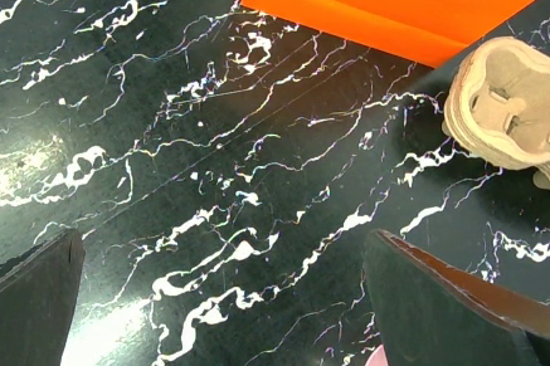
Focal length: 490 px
(1) does the brown pulp cup tray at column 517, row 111 fall within 20 cm of gripper tips
(A) No (B) Yes
Solution: (A) No
